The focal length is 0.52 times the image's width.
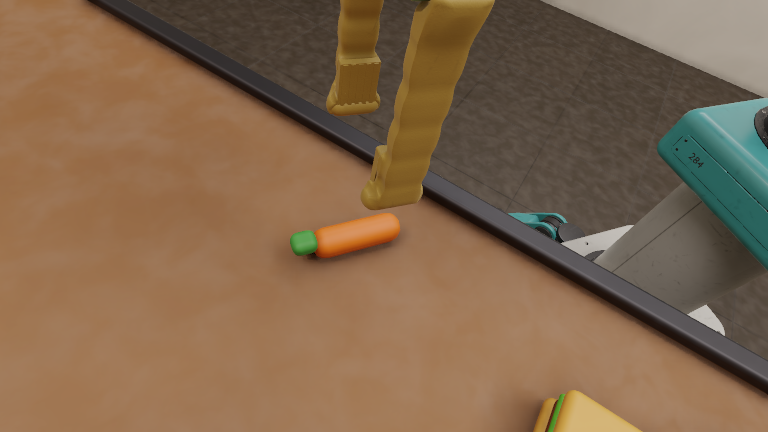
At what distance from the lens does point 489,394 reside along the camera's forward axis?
29.2cm

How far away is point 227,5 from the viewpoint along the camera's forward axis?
197.4 cm

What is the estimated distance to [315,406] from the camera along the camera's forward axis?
0.271 meters

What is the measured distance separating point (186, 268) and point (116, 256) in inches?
2.05

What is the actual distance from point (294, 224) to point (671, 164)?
1.674 feet

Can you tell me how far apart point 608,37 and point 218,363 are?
2.743 m

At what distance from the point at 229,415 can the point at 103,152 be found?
0.257 meters

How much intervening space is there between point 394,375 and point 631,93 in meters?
2.266

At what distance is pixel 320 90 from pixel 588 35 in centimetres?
163.0

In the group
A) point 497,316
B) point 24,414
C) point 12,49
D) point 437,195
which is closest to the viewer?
point 24,414

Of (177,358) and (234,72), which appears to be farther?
(234,72)

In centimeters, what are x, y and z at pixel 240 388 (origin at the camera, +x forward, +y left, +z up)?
(27.0, 9.4, -11.3)

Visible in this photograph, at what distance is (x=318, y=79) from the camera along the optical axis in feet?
5.757

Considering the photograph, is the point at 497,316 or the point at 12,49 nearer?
the point at 497,316

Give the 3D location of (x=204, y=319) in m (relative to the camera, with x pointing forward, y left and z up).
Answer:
(0.292, 0.127, -0.073)

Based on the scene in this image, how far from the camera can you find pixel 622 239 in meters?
0.760

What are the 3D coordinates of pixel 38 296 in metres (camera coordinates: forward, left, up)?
(0.285, 0.238, -0.056)

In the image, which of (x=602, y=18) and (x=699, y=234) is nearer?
(x=699, y=234)

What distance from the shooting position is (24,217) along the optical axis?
12.47 inches

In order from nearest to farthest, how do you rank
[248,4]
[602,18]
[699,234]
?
[699,234], [248,4], [602,18]

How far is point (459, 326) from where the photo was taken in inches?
12.52

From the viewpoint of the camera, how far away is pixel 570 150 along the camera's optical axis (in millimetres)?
1731

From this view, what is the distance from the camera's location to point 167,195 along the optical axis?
0.347 m
